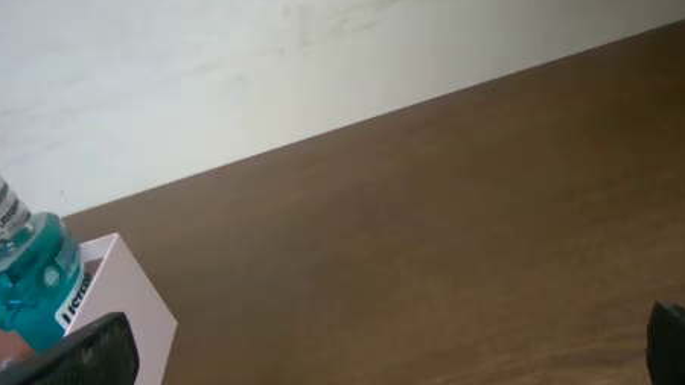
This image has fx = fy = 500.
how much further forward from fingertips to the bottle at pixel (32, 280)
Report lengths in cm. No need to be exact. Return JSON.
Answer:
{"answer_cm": 14}
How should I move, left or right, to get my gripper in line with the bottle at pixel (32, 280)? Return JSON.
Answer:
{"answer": "left"}
